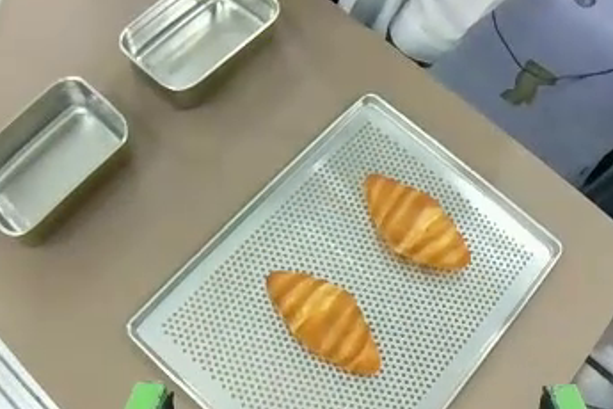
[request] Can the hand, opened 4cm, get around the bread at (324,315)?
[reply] No.
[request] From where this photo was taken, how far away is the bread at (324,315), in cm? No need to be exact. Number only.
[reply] 63
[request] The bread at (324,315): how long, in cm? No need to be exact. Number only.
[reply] 15
